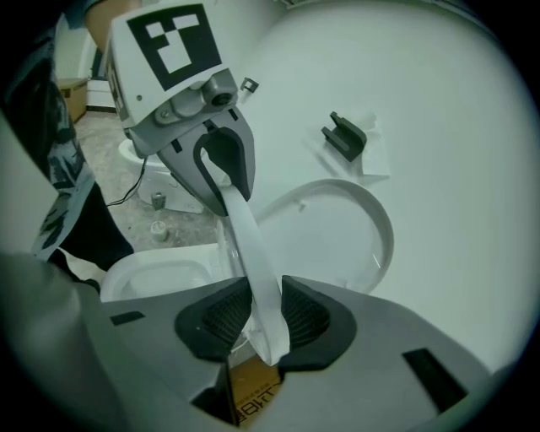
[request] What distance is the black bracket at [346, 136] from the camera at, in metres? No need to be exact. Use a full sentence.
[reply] From where the picture was taken, the black bracket at [346, 136] is about 0.44 m away.
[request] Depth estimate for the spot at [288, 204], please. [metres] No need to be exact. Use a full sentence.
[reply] The spot at [288, 204] lies at roughly 0.42 m from the camera.
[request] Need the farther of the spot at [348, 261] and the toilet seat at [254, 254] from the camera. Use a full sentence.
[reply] As for the spot at [348, 261] and the toilet seat at [254, 254], the farther away is the spot at [348, 261].
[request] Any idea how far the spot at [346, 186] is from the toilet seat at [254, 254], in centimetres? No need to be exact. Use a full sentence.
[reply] The segment joining the spot at [346, 186] and the toilet seat at [254, 254] has a length of 31 cm.
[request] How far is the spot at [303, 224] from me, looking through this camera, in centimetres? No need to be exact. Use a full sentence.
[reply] The camera sees the spot at [303, 224] at a depth of 39 cm.
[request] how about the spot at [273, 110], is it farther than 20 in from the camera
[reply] Yes.
